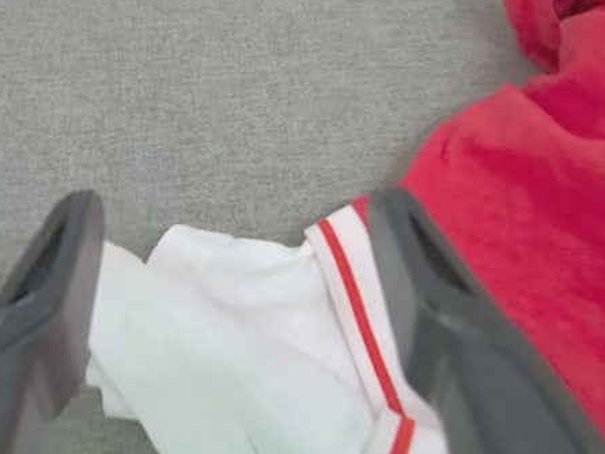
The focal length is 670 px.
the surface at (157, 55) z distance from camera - 27.3 centimetres
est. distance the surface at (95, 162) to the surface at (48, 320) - 17.6 centimetres
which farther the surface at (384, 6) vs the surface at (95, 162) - The surface at (384, 6)
